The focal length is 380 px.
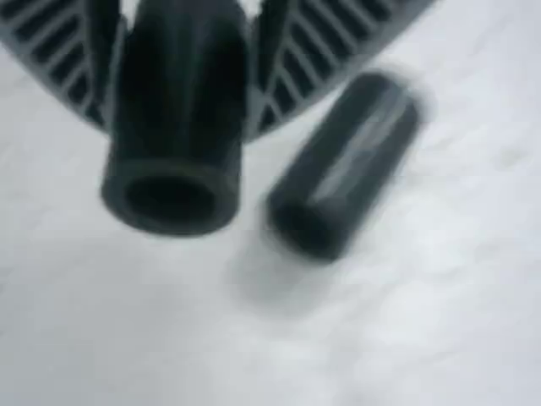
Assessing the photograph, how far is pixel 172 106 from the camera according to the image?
75mm

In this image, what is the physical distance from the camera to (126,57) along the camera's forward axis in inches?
3.22

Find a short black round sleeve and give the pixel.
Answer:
(173, 178)
